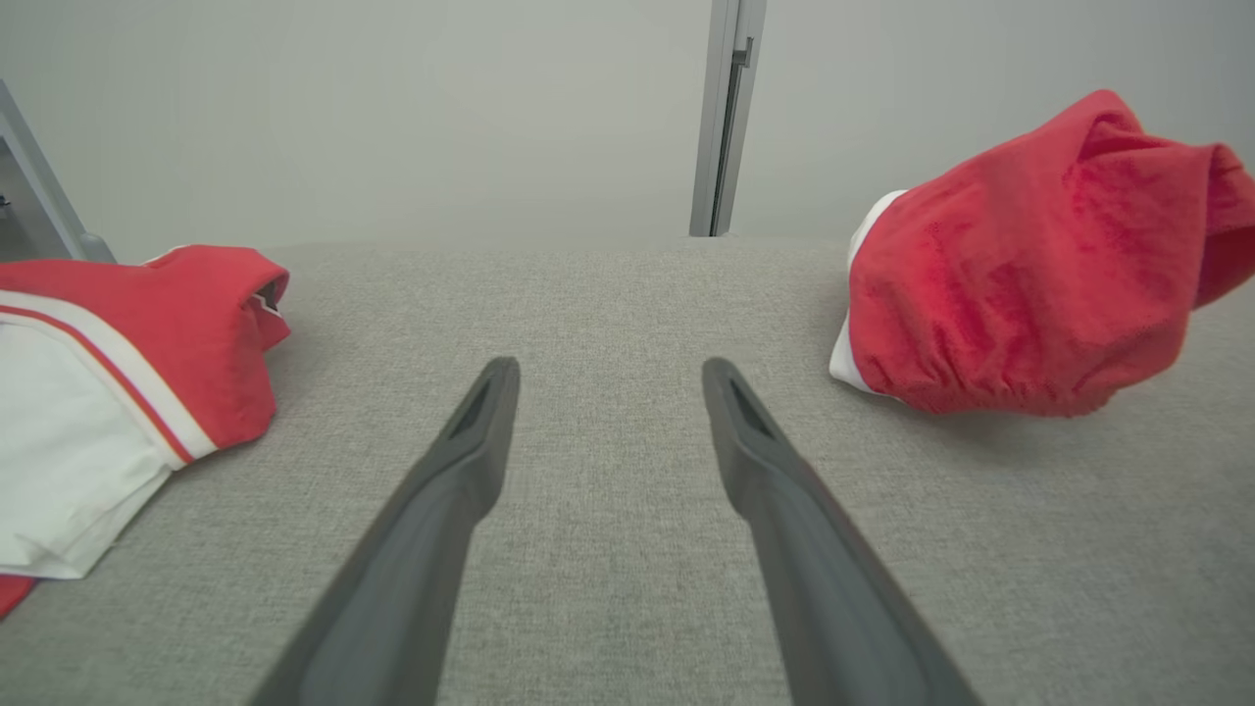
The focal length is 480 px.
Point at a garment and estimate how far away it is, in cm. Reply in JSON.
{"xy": [1039, 263], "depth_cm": 17.4}
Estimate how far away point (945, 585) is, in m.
0.164
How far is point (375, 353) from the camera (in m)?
0.266
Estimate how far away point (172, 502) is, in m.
0.189
